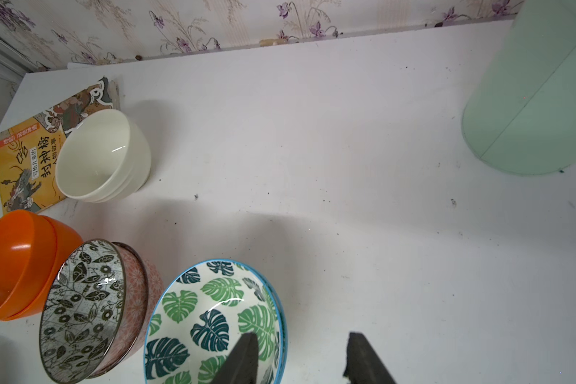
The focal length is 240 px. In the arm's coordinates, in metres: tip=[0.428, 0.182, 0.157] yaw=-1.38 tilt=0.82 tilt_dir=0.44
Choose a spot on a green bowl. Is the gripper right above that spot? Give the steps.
Green bowl: at (210, 330)
Going straight down, the gripper lands at: (337, 317)
Error right in the image ≈ -0.121 m
Error up in the image ≈ -0.012 m
Image right, in the arm's axes = (cos(yaw), sin(yaw)) = (cos(-1.38), sin(-1.38)) = (0.190, -0.982)
Image up, in the arm's axes = (-sin(yaw), cos(yaw)) = (0.982, 0.190)
Move = error right * image right + error up * image up = -0.121 * (0.190, -0.982) + (-0.012) * (0.982, 0.190) = (-0.035, 0.117) m
Target = tip + move = (0.428, 0.182) + (-0.035, 0.117) = (0.393, 0.299) m
Distance to move = sqrt((-0.035)^2 + 0.117^2) = 0.122 m
Lined up (within 0.02 m)? 0.122 >= 0.02, so no
